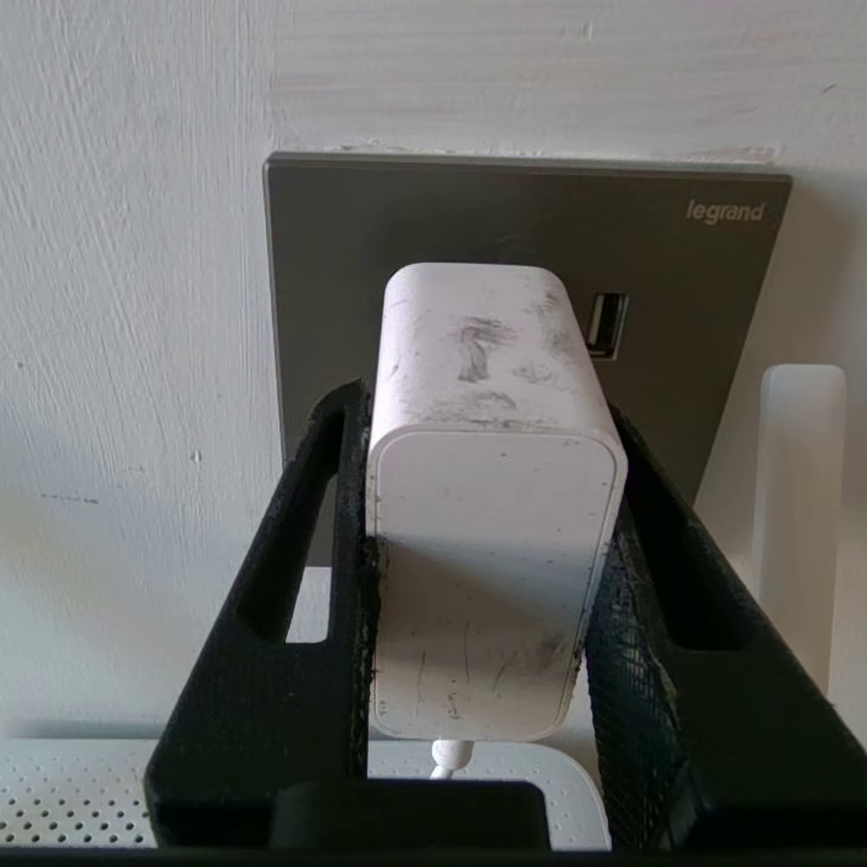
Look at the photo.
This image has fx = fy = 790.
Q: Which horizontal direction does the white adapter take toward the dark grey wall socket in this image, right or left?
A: Right
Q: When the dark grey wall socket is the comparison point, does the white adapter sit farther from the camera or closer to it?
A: Closer
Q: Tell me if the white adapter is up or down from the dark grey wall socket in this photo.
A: Down
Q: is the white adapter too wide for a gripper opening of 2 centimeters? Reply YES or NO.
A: YES
